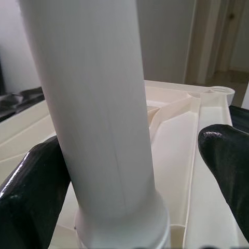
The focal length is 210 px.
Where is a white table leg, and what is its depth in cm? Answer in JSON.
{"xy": [101, 114], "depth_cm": 6.5}
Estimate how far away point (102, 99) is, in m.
0.064
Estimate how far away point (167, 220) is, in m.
0.084
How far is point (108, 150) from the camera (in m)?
0.069
